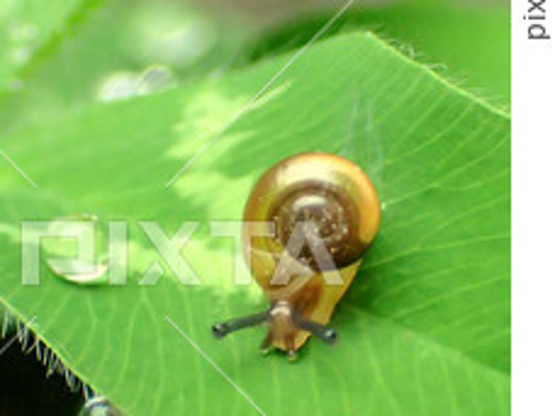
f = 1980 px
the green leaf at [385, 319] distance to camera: 7 cm
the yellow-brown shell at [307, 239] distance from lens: 7 cm
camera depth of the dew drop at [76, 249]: 8 cm
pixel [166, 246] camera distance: 8 cm
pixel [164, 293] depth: 7 cm
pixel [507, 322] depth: 7 cm
